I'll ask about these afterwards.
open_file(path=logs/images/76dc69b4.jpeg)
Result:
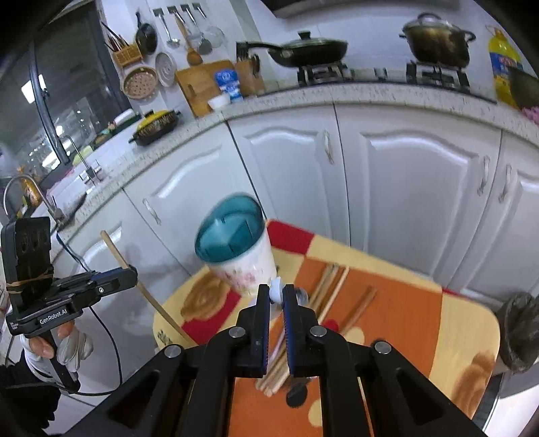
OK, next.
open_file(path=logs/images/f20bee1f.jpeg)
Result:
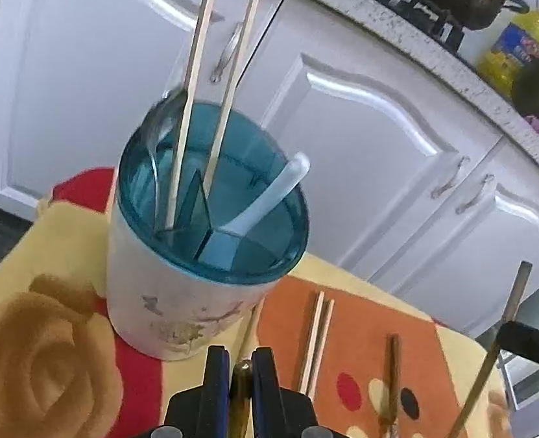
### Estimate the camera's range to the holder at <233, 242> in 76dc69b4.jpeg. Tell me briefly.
0.363 metres from the camera.

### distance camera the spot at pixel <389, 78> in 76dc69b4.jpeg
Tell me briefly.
0.367 metres from the camera.

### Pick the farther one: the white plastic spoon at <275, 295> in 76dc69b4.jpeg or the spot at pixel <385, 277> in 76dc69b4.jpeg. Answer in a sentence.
That's the spot at pixel <385, 277> in 76dc69b4.jpeg.

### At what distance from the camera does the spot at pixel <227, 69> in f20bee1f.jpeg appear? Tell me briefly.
Somewhere near 0.590 metres.

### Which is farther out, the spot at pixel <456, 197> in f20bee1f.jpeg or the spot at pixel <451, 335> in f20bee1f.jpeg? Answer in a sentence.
The spot at pixel <456, 197> in f20bee1f.jpeg is the more distant one.

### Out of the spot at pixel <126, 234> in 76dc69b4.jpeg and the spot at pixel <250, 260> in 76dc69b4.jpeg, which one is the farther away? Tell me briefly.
The spot at pixel <126, 234> in 76dc69b4.jpeg.

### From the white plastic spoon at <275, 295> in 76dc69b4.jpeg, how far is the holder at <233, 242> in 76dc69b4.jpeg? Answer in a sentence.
It's about 0.255 metres.

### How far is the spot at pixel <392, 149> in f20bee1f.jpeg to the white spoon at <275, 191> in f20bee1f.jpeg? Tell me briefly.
roughly 0.470 metres

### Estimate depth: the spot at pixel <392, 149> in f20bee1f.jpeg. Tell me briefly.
0.669 metres, roughly.

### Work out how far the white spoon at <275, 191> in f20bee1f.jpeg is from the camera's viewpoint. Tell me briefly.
Estimated at 0.262 metres.

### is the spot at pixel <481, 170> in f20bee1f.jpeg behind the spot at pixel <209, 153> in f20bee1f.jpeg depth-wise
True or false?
true

